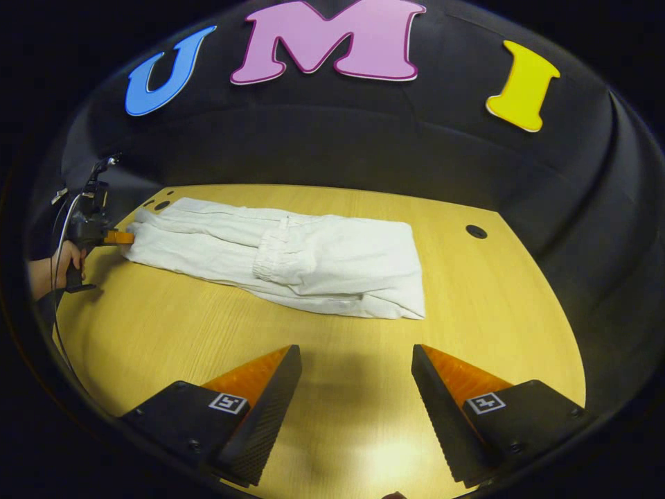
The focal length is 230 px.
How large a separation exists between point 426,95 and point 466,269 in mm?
389

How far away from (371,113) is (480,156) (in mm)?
271

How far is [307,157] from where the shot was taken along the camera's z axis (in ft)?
1.611

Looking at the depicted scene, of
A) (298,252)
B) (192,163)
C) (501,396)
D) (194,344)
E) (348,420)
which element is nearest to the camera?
(501,396)

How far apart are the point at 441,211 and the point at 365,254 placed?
315 mm

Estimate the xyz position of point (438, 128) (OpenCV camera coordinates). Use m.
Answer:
(0.211, -0.291, 0.361)

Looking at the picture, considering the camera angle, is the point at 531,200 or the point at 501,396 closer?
the point at 501,396

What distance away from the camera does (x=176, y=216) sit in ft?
1.497

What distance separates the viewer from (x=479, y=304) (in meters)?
0.269

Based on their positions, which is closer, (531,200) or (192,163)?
(531,200)

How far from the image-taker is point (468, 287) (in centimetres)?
29.9

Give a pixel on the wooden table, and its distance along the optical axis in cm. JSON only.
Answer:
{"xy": [341, 416], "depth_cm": 16.0}

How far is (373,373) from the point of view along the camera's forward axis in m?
0.201

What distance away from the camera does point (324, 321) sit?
262 mm

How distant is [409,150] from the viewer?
424mm

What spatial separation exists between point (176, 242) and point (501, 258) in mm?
665

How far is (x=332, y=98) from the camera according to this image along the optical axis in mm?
347

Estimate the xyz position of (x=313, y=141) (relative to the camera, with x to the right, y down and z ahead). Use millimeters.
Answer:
(-49, -276, 448)
